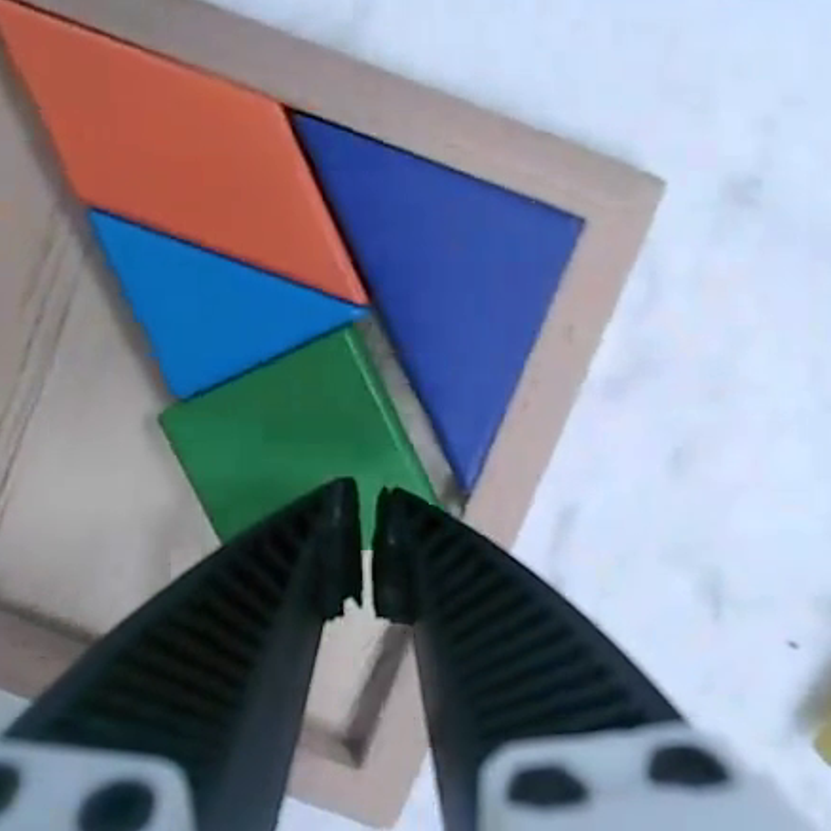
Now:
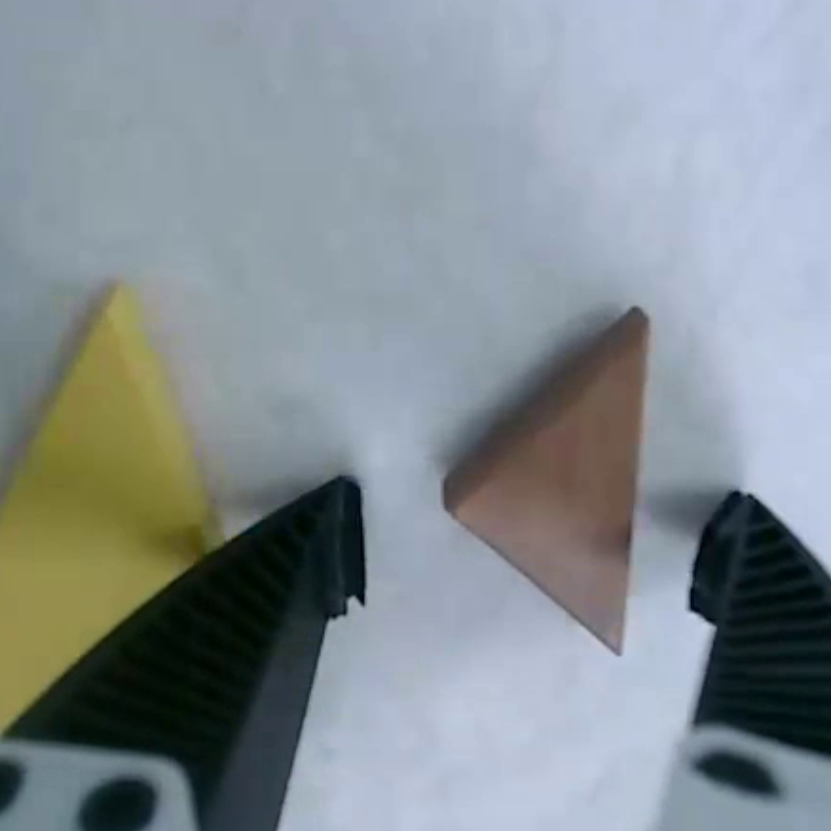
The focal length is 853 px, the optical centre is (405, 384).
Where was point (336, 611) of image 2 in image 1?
on the gripper
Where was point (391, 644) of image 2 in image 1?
out of view
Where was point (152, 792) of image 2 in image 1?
on the gripper
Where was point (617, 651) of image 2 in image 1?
out of view
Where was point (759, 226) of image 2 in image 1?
out of view
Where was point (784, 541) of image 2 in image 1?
on the gripper
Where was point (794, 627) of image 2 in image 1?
on the gripper
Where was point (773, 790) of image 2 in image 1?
on the gripper
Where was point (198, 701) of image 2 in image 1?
on the gripper
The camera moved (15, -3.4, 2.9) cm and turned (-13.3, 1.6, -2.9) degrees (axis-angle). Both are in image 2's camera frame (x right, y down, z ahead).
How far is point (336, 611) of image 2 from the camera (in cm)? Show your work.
Same point in image 1: it moves with the camera, so can't triangulate
Estimated depth: about 11.5 cm
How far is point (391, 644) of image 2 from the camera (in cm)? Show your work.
Same point in image 1: out of view, so can't triangulate
Estimated depth: about 12.1 cm
